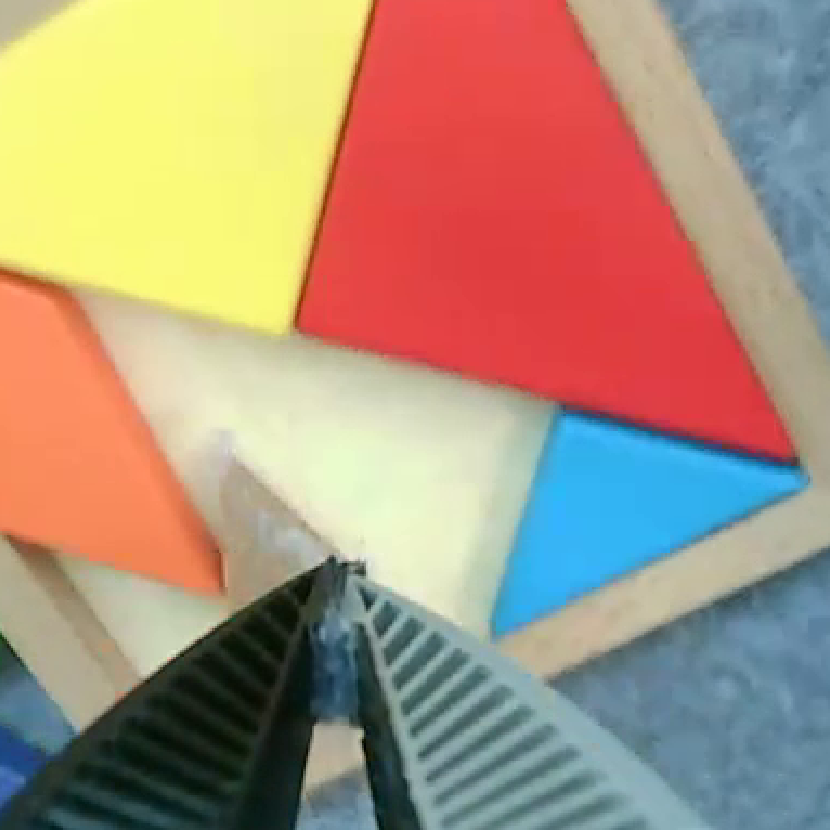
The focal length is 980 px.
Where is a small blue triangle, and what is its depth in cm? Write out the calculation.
Location: (620, 497)
Edges: (580, 414), (652, 560)
Size in the image = sqrt((652 - 580)^2 + (560 - 414)^2) = 163 px
Real size: about 2.3 cm
Distance from the camera = focal length * real size / size in the image = 980 * 2.3 / 163 = 13.8 cm
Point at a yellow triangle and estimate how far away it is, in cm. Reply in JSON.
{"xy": [139, 150], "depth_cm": 12.3}
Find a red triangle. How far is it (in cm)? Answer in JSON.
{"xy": [501, 243], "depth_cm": 12.3}
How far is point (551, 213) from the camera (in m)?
0.122
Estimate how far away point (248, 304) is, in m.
0.127
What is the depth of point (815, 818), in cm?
15.4
